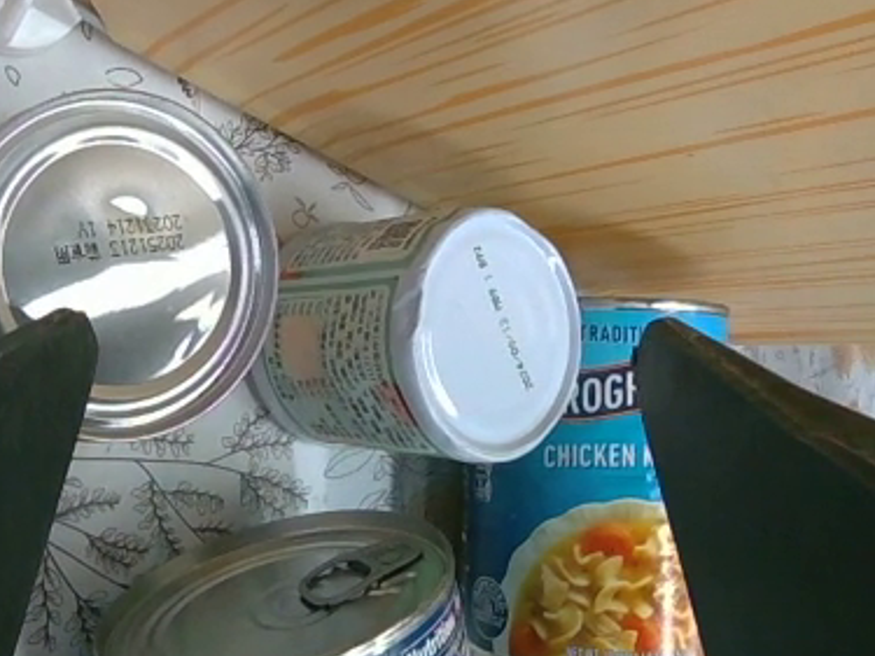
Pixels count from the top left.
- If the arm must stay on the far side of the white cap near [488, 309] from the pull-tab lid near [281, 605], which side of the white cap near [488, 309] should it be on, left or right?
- right
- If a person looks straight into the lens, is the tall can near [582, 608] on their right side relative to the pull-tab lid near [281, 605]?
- no
